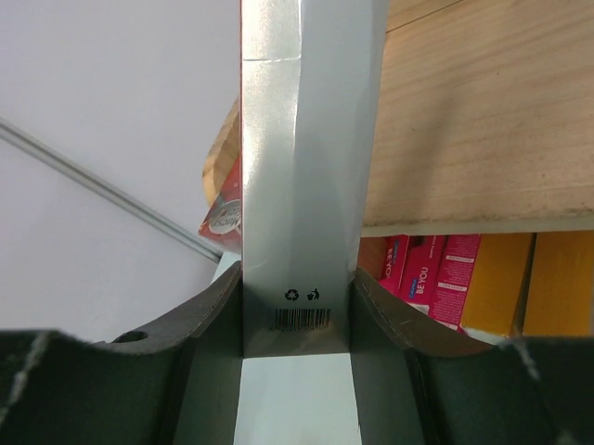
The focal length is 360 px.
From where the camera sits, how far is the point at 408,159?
0.21 metres

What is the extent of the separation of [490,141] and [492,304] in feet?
0.56

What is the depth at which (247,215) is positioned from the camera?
0.365 ft

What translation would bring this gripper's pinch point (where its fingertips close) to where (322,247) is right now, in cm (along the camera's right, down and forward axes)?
(0.8, -1.0, -3.4)

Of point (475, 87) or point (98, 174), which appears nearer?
point (475, 87)

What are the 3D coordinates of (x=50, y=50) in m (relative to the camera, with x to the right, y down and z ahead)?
(-0.328, -0.228, 0.470)

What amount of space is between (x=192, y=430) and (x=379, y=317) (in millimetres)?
49

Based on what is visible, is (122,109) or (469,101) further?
(122,109)

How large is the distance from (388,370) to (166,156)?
2.089ft

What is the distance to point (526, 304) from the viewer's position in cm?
28.8

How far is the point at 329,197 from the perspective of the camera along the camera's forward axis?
4.38 inches

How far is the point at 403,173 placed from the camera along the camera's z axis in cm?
21.2

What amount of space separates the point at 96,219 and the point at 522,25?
888mm

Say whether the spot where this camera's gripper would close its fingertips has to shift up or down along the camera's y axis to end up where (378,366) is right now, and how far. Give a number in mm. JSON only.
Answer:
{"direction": "down", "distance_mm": 19}

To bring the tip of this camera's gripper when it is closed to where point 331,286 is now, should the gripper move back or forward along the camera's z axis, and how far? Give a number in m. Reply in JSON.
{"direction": "back", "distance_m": 0.030}

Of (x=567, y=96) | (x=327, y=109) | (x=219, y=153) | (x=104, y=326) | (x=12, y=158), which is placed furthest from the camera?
(x=104, y=326)

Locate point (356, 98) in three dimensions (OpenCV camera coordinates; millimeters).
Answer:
(16, -36, 104)

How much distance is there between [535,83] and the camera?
0.616 ft

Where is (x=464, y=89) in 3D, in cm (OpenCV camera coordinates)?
(9.8, -8.1, 21.6)

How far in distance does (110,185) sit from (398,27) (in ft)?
2.52

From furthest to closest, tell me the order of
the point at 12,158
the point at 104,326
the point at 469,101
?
the point at 104,326
the point at 12,158
the point at 469,101

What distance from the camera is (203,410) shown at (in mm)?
81

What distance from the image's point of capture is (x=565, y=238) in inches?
11.53

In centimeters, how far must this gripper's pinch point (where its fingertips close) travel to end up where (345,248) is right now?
3.8

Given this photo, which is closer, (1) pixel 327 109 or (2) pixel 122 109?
(1) pixel 327 109

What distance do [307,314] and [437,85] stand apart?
184 mm

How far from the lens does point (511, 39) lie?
0.21 metres
